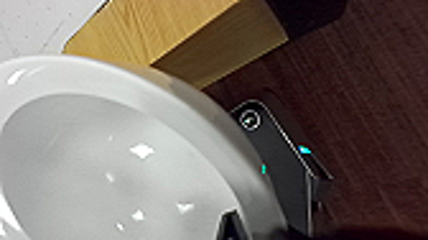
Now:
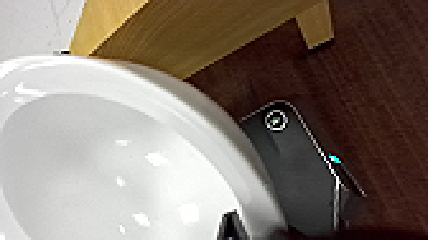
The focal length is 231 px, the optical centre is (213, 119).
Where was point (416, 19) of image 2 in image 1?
[367, 10]
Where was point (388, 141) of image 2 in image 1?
[349, 124]
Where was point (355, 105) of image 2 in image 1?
[319, 93]
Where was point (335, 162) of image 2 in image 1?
[304, 152]
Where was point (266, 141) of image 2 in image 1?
hidden
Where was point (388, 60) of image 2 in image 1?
[345, 49]
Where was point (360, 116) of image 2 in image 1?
[324, 103]
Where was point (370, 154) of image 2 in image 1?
[334, 136]
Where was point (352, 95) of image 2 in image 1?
[316, 84]
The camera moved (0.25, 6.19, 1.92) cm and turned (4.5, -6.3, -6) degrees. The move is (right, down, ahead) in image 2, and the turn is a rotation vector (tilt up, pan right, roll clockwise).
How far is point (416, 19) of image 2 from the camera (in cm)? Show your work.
In image 1: (367, 10)
Lens distortion: small
With the camera's turn undone = (367, 10) rotated by (-4.5, 6.3, 6) degrees = (411, 42)
Shift in y = 42 - 19 = 23 px
Pixels from centre = 42 - 119 = -77 px
Depth = (focal length · move down - pixels from centre · move ahead) / shift = (231 · 6.19 - (-77) · 1.92) / 23 = (1429.89 - (-147.84)) / 23 = 1577.73 / 23 = 68.6 cm
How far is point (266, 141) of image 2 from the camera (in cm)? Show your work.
In image 1: hidden, so can't triangulate
Depth by eye ≈ 62.8 cm
